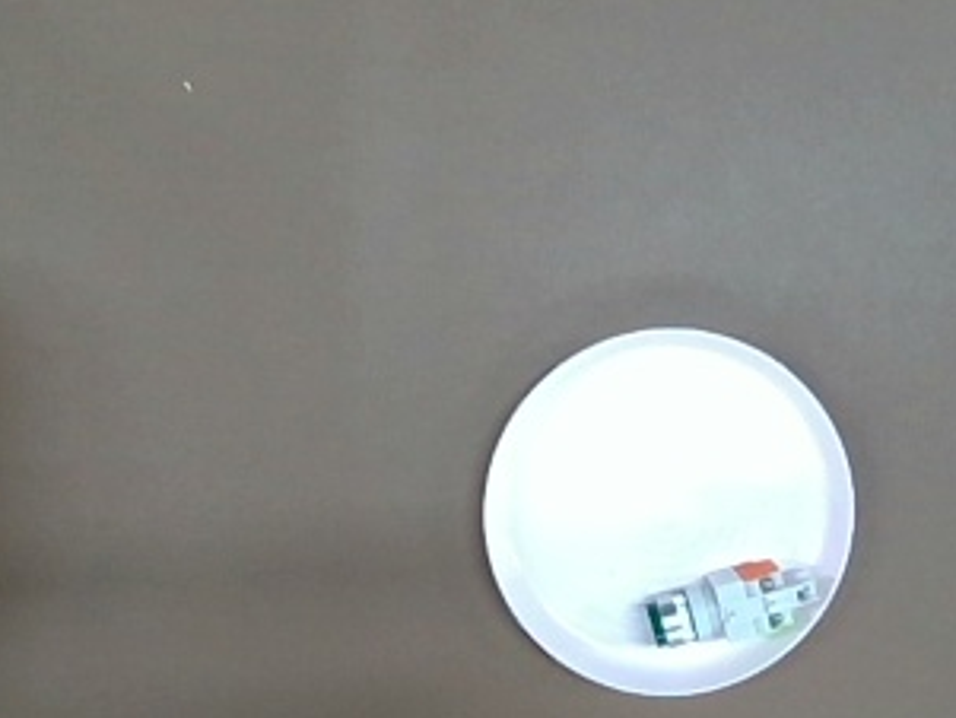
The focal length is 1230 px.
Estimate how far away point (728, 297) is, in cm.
61.9
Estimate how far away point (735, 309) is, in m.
0.620
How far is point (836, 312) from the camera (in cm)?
62.0
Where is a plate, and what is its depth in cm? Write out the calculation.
Location: (668, 455)
Edge pixels: (503, 596), (833, 431)
Apparent size = sqrt((833 - 503)^2 + (596 - 431)^2) = 369 px
Actual size ≈ 18.5 cm
Depth = focal length * actual size / apparent size = 1230 * 18.5 / 369 = 61.7 cm
